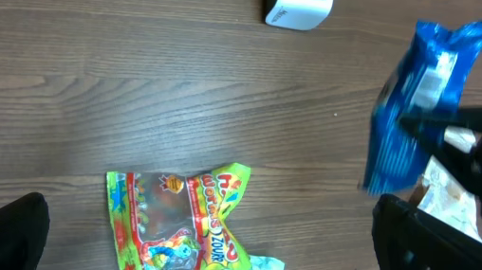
How much space is there between your fingertips and the blue packet at pixel (425, 83), in centimetres? 22.6 centimetres.
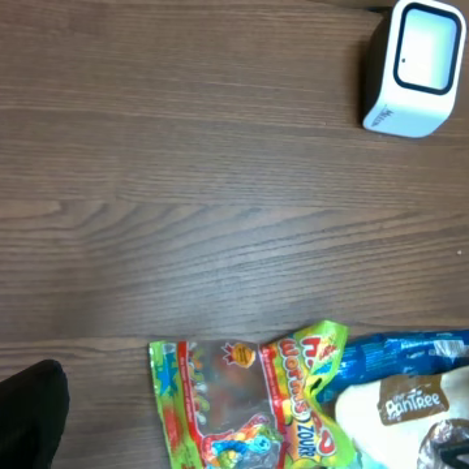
How much space is there between your fingertips and the blue packet at pixel (388, 353), in centimetres? 34.9 centimetres.
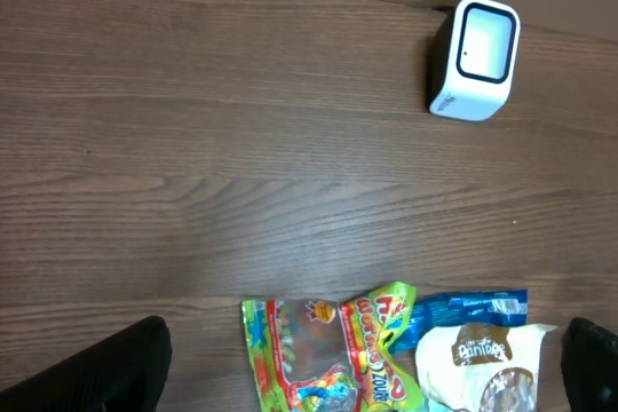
How much space is there between your fingertips and the blue packet at pixel (498, 307), in centimetres? 38.0 centimetres.
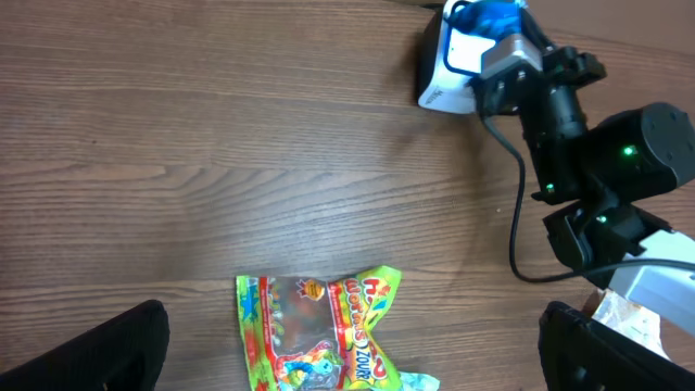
How much space is there between your fingertips and the packet at pixel (310, 318), in centimetres? 28.0 centimetres.
